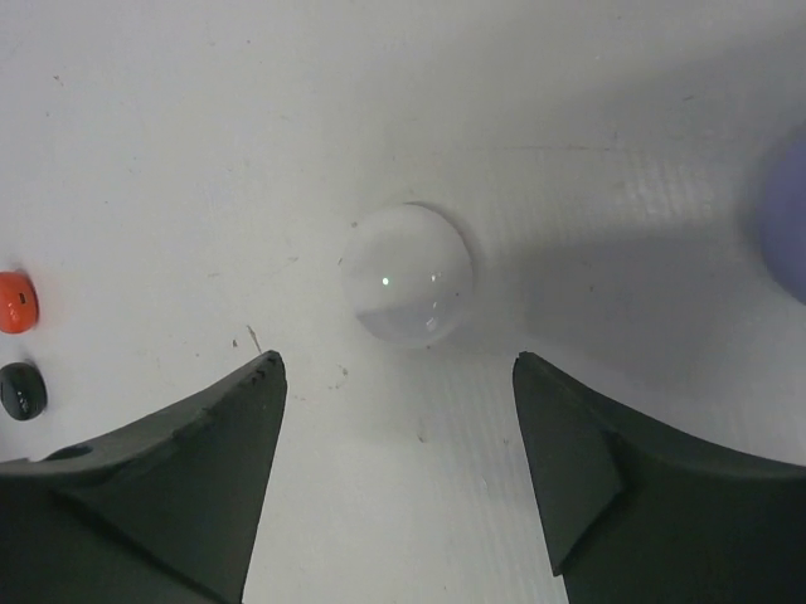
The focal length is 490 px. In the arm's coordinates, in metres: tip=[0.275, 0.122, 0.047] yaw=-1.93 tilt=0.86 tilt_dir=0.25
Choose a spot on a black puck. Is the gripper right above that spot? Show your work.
Black puck: pixel (23, 395)
Spot straight below the gripper: (454, 338)
Error right in the picture: about -0.376 m
Error up in the picture: about -0.104 m
Picture right, in the arm's axes = (cos(yaw), sin(yaw)) = (cos(-1.93), sin(-1.93)) = (-0.352, -0.936)
Picture up, in the arm's axes = (-sin(yaw), cos(yaw)) = (0.936, -0.352)
Move = error right * picture right + error up * picture up = -0.376 * (-0.352, -0.936) + (-0.104) * (0.936, -0.352) = (0.035, 0.389) m
New position = tip + move = (0.275, 0.122) + (0.035, 0.389) = (0.310, 0.511) m
Distance to move = sqrt(0.035^2 + 0.389^2) = 0.391 m
Lined up (within 0.02 m)? 0.391 >= 0.02, so no
